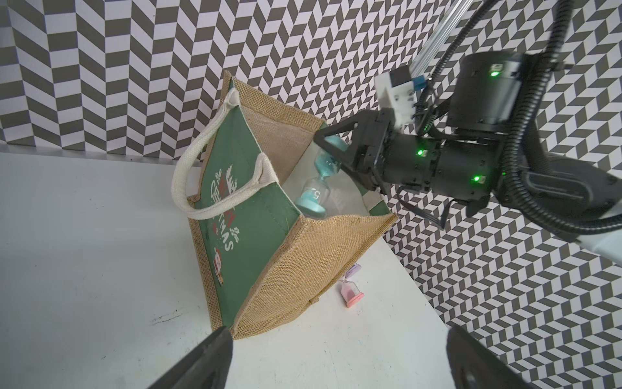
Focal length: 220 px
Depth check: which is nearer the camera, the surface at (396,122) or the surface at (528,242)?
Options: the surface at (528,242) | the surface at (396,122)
the surface at (396,122)

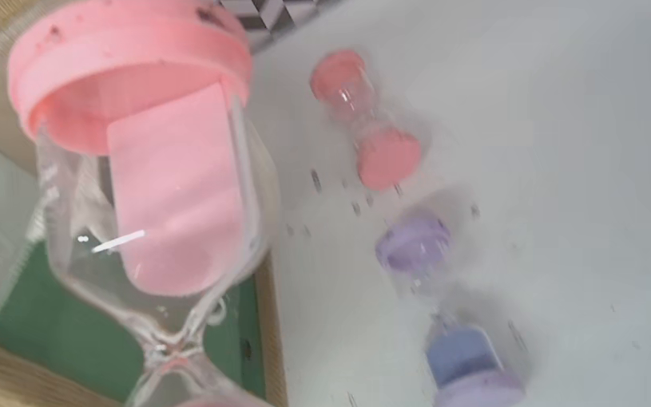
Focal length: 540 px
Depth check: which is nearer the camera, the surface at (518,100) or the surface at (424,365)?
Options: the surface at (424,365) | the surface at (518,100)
the surface at (424,365)

